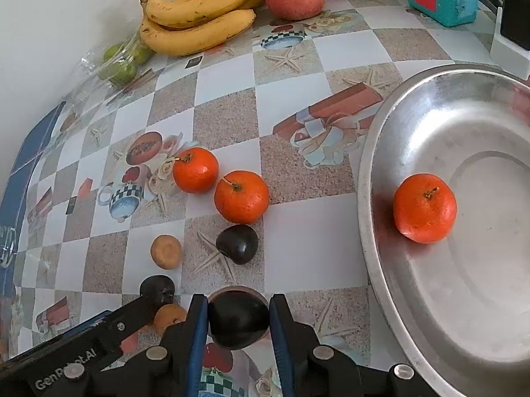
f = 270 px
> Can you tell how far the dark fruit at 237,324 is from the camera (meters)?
0.108 m
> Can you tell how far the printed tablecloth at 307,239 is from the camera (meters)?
0.171 m
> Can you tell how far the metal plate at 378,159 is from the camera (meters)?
0.136 m
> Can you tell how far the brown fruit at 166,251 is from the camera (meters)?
0.192 m
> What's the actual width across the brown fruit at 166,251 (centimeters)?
2.4 cm
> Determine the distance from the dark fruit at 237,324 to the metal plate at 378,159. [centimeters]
11.8 cm
